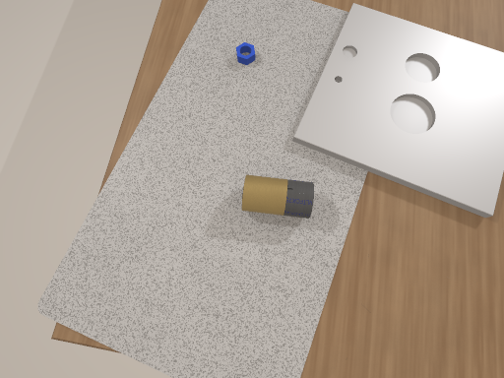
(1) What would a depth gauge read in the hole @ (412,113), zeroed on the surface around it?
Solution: roughly 0.6 centimeters
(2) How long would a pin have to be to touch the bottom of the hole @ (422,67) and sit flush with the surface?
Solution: roughly 0.6 centimeters
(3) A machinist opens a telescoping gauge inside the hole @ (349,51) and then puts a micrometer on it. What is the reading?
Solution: roughly 1.6 centimeters
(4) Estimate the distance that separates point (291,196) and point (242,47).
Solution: roughly 18.0 centimeters
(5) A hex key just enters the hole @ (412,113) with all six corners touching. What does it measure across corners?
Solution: roughly 4.5 centimeters
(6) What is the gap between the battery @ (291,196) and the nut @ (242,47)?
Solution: roughly 13.3 centimeters
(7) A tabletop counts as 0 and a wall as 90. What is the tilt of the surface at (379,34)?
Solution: roughly 0°
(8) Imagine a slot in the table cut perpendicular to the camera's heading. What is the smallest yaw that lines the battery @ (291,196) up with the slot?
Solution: roughly 7°
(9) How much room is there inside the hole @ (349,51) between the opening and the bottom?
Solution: roughly 0.4 centimeters
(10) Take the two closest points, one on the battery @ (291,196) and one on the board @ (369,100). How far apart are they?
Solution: roughly 4.0 centimeters
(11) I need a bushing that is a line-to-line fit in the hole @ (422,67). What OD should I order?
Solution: roughly 3.6 centimeters
